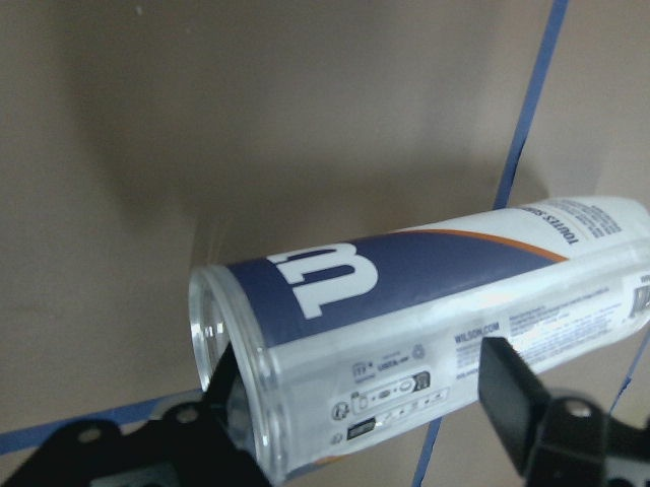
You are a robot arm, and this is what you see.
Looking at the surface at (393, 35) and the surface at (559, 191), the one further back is the surface at (559, 191).
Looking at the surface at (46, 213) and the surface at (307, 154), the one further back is the surface at (307, 154).
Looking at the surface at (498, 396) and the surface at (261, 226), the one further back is the surface at (261, 226).
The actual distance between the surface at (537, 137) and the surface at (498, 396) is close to 15 centimeters.
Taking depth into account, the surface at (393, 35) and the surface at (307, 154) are 5 centimeters apart.
